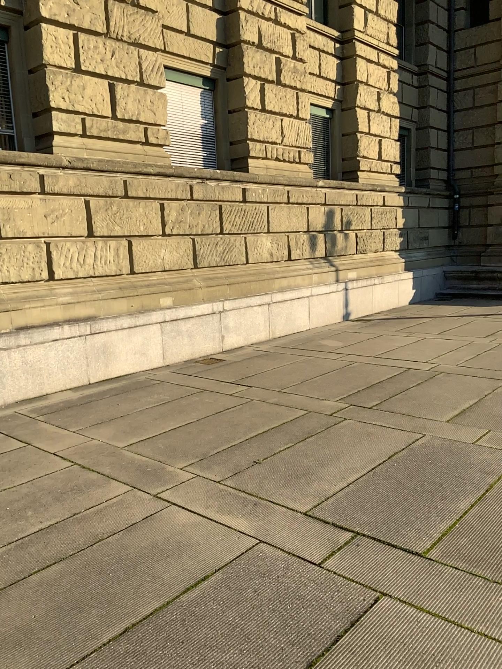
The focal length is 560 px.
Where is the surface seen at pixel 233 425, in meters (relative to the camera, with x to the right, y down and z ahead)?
(-0.15, 0.89, 5.00)

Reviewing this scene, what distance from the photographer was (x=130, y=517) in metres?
3.37

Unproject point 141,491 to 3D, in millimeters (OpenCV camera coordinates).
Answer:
(-731, 1104, 3736)

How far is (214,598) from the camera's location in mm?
2547

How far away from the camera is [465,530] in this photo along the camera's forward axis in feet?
9.43

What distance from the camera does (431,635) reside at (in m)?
2.18

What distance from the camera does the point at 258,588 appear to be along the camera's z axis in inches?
103

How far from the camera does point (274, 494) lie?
360cm

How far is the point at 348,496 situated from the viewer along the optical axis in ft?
11.5

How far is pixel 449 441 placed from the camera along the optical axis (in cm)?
431

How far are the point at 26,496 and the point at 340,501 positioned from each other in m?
2.06

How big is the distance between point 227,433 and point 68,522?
1730 mm

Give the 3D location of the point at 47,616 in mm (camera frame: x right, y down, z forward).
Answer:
(-908, 1297, 2488)

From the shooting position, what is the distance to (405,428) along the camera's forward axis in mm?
4668

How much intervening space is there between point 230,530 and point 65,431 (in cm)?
236

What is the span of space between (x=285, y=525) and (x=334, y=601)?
0.73 metres
